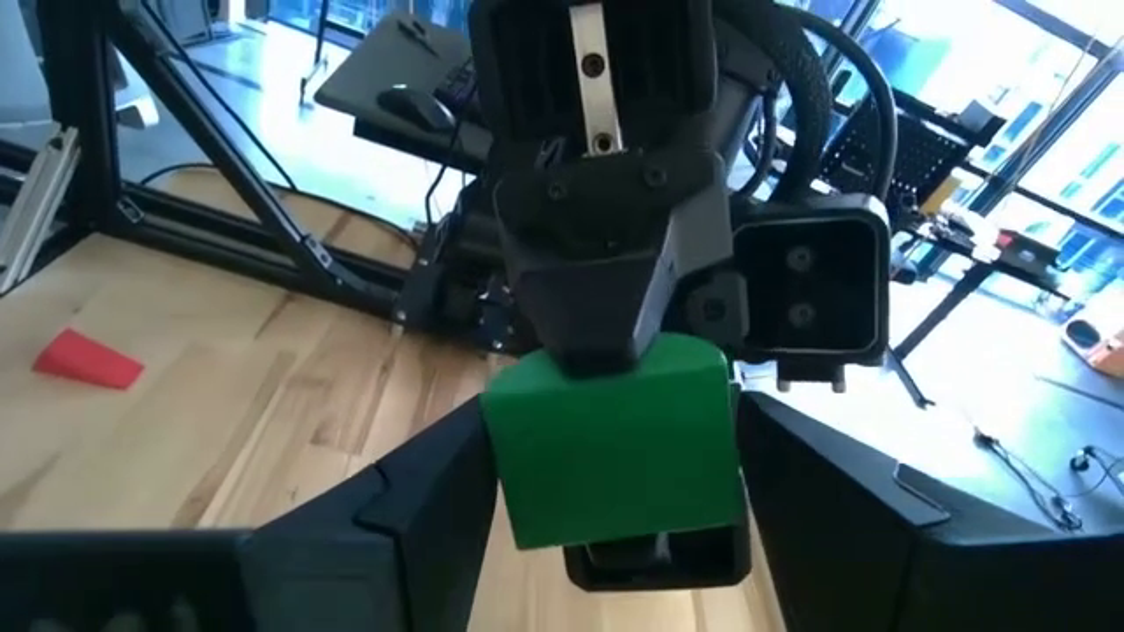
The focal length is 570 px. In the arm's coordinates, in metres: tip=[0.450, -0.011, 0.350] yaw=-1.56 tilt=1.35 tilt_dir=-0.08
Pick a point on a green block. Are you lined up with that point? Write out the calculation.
Green block: pixel (615, 448)
Where the gripper would land if it went straight down: (627, 414)
Offset right in the image ≈ -0.006 m
Offset up in the image ≈ -0.017 m
Image right, in the arm's axes = (cos(yaw), sin(yaw)) = (cos(-1.56), sin(-1.56)) = (0.011, -1.000)
Image up, in the arm's axes = (-sin(yaw), cos(yaw)) = (1.000, 0.011)
Move = offset right × image right + offset up × image up = -0.006 × (0.011, -1.000) + (-0.017) × (1.000, 0.011) = (-0.017, 0.006) m
Target = tip + move = (0.450, -0.011) + (-0.017, 0.006) = (0.433, -0.005) m
Distance to move = √((-0.017)² + 0.006²) = 0.018 m
Lined up (within 0.02 m)? 0.018 < 0.02, so yes
